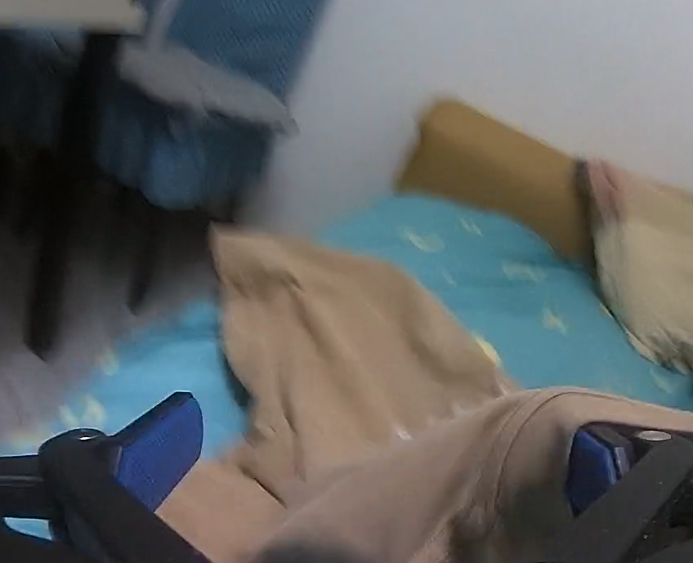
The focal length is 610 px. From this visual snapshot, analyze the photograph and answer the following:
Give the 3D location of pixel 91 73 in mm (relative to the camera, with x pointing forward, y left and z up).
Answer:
(755, 354, 282)

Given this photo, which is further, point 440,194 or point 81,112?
point 440,194

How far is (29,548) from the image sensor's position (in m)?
0.061

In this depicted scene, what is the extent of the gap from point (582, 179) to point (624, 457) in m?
1.120

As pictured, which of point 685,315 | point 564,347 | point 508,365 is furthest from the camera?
point 685,315

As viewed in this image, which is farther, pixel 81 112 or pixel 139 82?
pixel 139 82

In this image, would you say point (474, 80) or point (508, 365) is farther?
point (474, 80)

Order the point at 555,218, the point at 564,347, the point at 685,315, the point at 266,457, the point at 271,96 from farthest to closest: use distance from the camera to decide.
the point at 271,96 → the point at 555,218 → the point at 685,315 → the point at 564,347 → the point at 266,457

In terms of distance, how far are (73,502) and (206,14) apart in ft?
4.772

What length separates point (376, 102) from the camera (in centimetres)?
134.8

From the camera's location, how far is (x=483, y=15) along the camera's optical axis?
1.220 meters

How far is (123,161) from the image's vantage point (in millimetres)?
1055

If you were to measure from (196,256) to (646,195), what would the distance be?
40.09 inches

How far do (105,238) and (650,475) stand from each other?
1447mm

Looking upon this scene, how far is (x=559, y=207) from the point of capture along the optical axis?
1.145 m

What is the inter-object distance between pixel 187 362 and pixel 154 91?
67.1 cm

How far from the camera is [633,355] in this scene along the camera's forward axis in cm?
85.2

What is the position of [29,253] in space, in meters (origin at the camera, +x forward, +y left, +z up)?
(1.199, 0.687, 0.053)

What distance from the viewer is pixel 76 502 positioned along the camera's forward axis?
0.252ft

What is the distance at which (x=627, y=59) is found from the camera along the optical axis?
1.151 meters

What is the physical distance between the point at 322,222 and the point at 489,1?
0.648m

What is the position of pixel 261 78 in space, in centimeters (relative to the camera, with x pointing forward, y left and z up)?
(134.4, 19.9, 46.5)

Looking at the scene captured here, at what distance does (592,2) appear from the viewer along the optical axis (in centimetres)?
113.9
